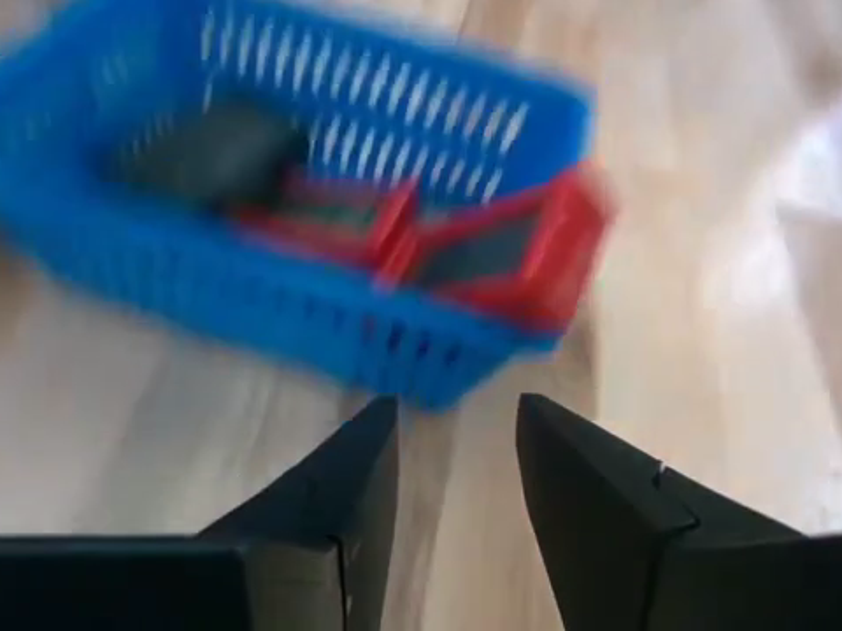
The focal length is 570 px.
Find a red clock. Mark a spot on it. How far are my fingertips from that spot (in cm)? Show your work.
Where the fingertips would meet: at (465, 420), depth ≈ 11.0 cm
Red clock: at (341, 219), depth ≈ 18.2 cm
Forward = object depth − fingertip depth = 18.2 − 11.0 = 7.2 cm
Right of the fingertips ≈ -3.3 cm
Down from the fingertips ≈ -5.1 cm
Total distance = √(forward² + right² + down²) = √(7.2² + (-3.3)² + (-5.1)²) = 9.4 cm
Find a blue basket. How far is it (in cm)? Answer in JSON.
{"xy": [418, 107], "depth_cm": 19.8}
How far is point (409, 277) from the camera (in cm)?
15.5
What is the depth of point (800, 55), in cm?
39.7
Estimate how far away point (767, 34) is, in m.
0.412
